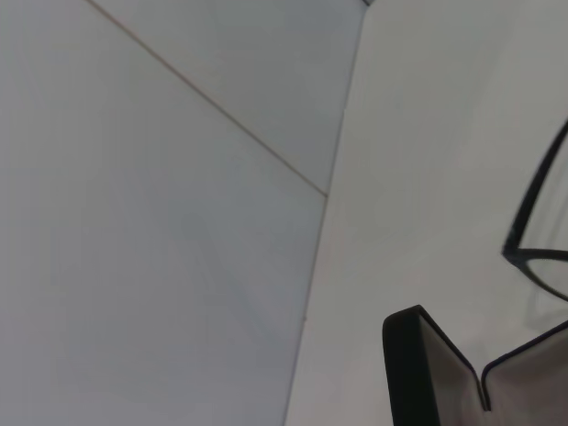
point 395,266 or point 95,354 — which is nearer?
point 95,354

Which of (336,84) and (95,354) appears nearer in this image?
(95,354)

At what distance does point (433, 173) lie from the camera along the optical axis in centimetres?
43.9

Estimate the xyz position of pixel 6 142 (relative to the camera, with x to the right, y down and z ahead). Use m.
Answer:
(-0.160, -0.041, 0.325)

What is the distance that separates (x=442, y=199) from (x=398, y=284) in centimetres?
7.2

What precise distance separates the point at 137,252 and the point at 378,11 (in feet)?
1.707

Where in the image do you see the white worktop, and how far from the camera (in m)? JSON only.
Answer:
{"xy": [431, 157], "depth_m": 0.454}

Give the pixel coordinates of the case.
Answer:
(440, 367)

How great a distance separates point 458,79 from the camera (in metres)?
0.492

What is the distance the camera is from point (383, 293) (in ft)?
1.317

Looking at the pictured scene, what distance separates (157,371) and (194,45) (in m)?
0.276

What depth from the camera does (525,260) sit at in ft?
0.854

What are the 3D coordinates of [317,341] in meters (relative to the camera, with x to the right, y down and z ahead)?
(0.026, 0.098, 0.426)

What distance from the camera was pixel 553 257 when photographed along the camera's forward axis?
0.241m

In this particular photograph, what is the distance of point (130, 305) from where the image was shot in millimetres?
344

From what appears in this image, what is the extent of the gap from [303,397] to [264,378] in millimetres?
31

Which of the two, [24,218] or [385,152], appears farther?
[385,152]

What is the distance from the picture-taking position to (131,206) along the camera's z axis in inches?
14.62

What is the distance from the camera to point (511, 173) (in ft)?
1.231
